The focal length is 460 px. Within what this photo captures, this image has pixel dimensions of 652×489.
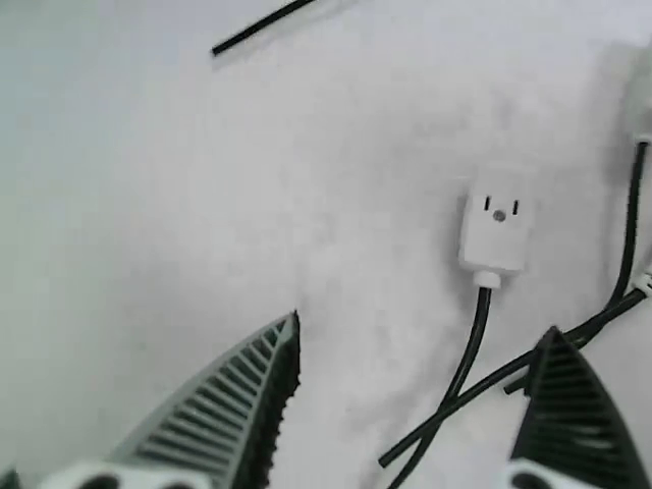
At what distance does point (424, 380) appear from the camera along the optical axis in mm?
204

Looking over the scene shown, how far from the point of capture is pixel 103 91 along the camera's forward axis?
0.260 meters

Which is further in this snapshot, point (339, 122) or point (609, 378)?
point (339, 122)

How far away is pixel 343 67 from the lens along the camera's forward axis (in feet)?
0.748

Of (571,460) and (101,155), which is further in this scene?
(101,155)

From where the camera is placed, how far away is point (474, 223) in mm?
204

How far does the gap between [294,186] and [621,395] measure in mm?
166

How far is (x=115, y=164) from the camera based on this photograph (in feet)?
0.829

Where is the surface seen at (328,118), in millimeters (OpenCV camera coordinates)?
(6, -59, 227)

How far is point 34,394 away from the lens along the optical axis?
24.8 cm

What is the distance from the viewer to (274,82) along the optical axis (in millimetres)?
236

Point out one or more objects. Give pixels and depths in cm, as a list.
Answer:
- white rectangular outlet socket (494, 229): 20.2 cm

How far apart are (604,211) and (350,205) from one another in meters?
0.107

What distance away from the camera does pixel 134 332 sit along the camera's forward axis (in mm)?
239

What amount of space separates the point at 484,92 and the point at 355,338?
127mm

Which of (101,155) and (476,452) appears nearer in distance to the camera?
(476,452)

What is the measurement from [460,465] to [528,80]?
16.9 cm

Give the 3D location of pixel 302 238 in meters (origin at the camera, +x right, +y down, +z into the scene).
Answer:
(-0.007, 0.000, 0.224)
